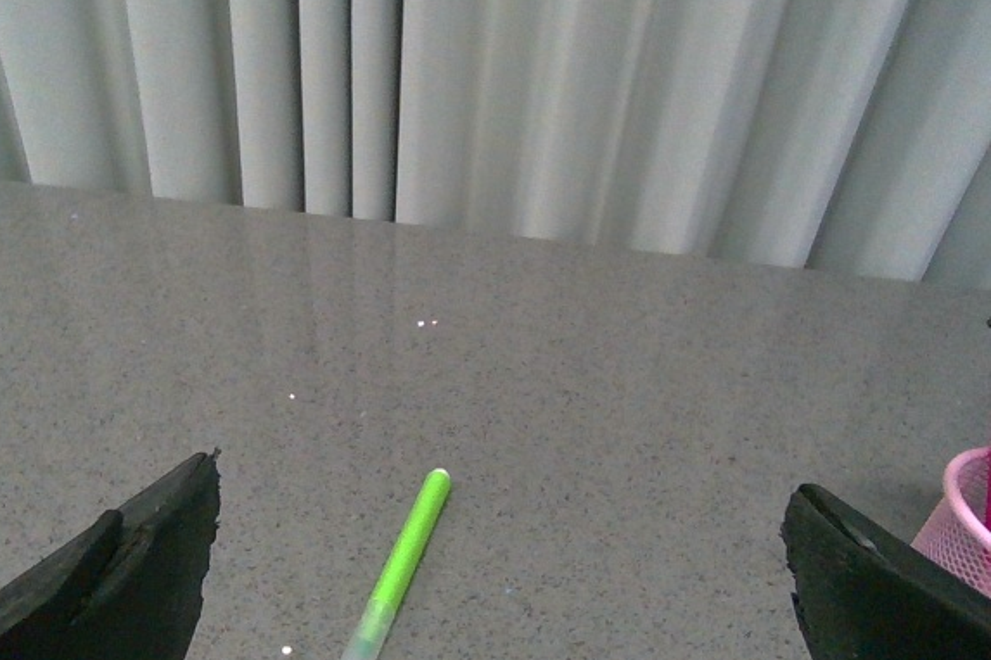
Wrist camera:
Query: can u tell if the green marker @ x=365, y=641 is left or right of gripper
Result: left
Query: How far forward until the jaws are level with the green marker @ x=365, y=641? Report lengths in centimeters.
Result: ~13.1 cm
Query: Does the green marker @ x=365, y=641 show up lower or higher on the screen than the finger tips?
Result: lower
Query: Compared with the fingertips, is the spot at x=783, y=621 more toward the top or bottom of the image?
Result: bottom
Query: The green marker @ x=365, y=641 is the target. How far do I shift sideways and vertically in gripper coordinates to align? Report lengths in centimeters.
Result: left by 4.2 cm, down by 21.7 cm
